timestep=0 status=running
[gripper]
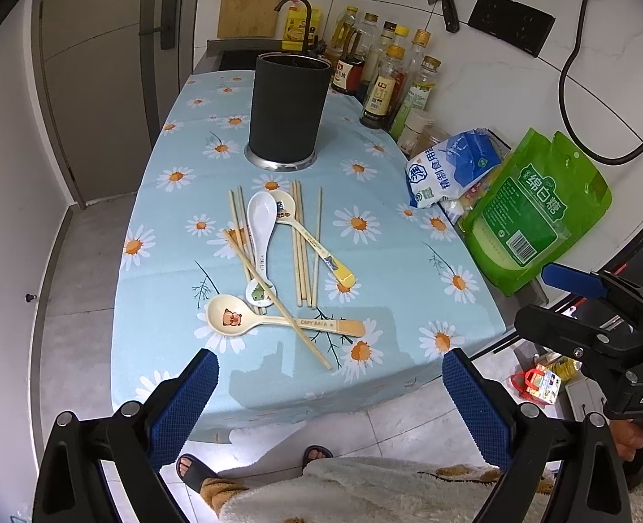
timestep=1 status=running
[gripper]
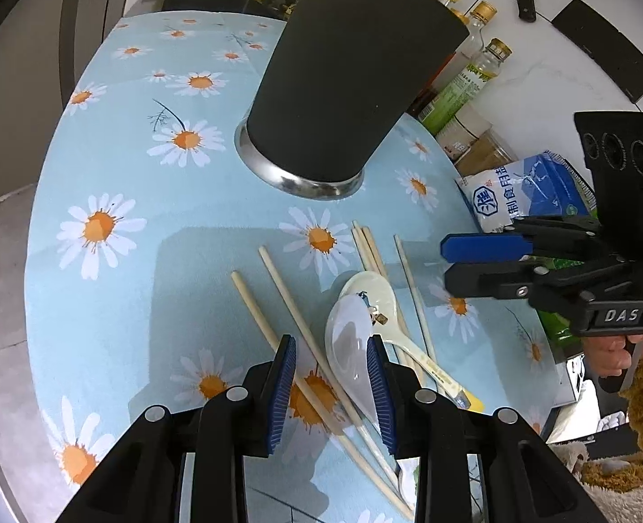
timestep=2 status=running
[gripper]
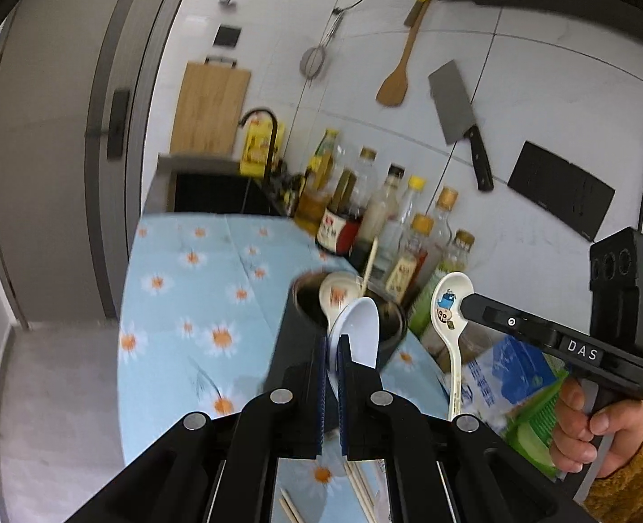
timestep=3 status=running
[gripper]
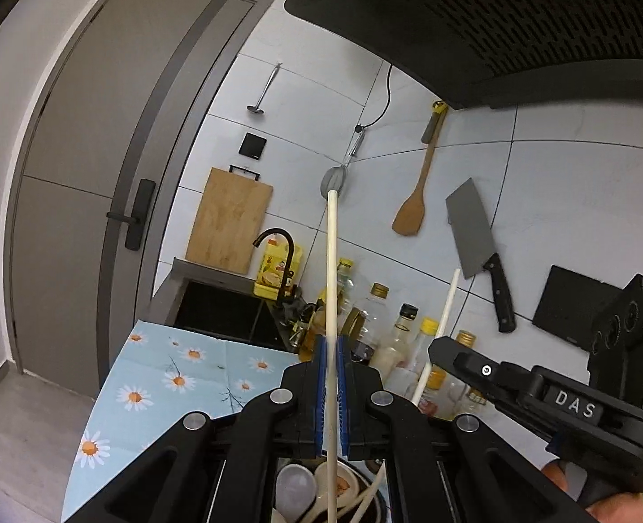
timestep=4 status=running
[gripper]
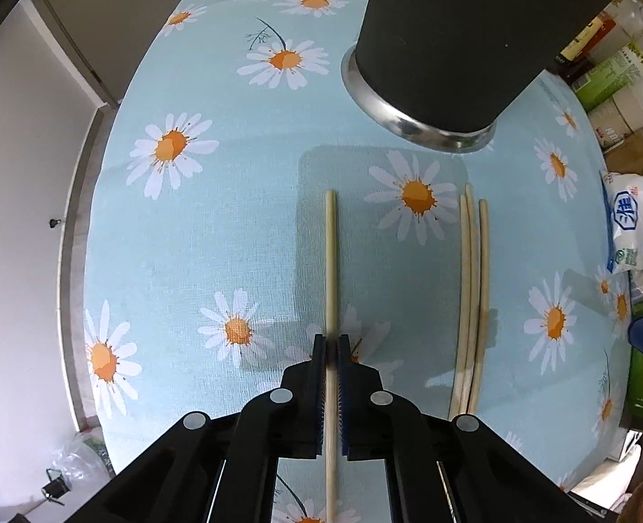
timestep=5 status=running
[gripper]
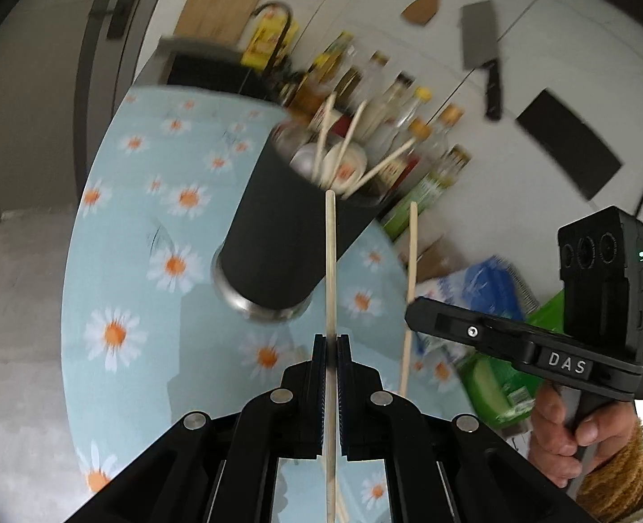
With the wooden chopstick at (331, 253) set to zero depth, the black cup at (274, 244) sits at 0.08 m.
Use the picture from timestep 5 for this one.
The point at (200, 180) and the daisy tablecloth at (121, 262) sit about 0.17 m from each other.
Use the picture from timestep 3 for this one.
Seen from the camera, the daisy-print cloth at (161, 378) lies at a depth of 0.40 m.
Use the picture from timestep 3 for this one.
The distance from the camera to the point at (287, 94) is 0.98 m.
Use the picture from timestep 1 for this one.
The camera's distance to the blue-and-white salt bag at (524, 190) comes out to 0.28 m.
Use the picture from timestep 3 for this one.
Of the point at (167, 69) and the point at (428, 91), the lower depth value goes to the point at (428, 91).
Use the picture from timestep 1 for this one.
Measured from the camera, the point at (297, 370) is 0.14 m away.
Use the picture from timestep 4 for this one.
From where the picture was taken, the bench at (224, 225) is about 0.13 m away.
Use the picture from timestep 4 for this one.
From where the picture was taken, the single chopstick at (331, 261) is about 0.13 m away.
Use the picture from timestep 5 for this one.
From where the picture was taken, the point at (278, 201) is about 0.19 m away.
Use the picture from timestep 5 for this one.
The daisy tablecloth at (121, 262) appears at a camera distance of 0.23 m.
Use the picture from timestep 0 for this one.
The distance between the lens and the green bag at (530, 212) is 0.29 m.
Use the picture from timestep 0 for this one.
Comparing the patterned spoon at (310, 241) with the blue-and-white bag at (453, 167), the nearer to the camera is the patterned spoon.
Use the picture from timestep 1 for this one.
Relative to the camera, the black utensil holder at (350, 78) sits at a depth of 0.13 m.
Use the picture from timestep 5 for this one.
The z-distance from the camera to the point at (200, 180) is 0.35 m.
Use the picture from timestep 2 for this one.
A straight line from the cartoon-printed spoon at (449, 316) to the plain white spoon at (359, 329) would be 0.08 m long.
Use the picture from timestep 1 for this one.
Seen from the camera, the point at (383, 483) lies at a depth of 0.12 m.
